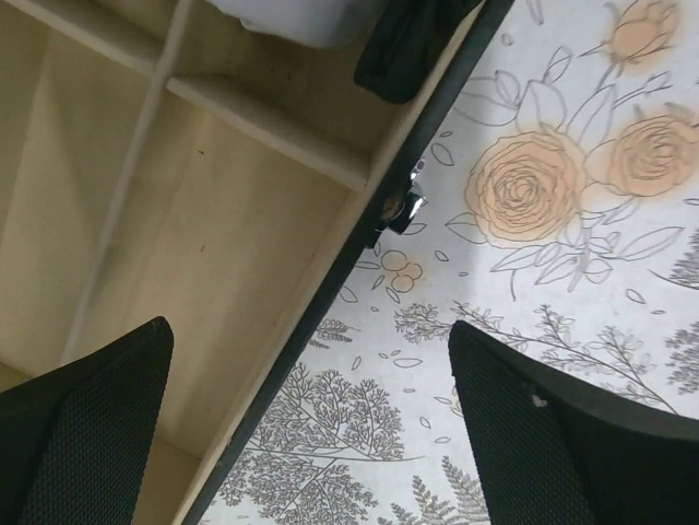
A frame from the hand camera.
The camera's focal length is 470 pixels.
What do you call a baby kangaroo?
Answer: A joey
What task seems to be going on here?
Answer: Possibly putting items into or taking them out of a divided box
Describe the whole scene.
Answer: An open wooden box with a dark outer side and pale dividers lies on a white surface printed with orange flowers and grey plant sketches. Some white and dark items sit in a compartment near the top, while the other visible compartments look mostly empty. Two dark gripper fingers reach in from the bottom corners.
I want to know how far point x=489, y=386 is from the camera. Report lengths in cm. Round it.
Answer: 12
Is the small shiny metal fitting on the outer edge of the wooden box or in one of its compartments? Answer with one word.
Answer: Edge
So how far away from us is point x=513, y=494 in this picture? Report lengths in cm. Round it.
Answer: 10
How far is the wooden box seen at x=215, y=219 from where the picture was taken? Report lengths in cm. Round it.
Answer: 18
